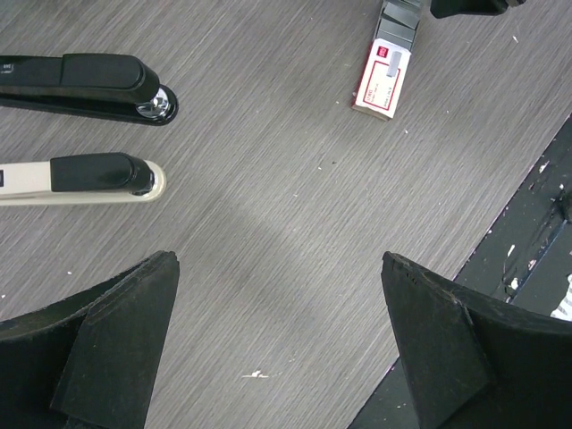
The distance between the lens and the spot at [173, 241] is 31.2 centimetres.
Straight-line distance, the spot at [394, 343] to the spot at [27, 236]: 34.4 centimetres.
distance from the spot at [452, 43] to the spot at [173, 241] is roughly 33.7 centimetres
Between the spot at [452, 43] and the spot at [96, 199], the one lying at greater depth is the spot at [452, 43].
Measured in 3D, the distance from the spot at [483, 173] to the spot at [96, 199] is 37.0 centimetres.
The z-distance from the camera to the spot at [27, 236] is 29.7 centimetres.
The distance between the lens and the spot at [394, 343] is 33.5 centimetres.
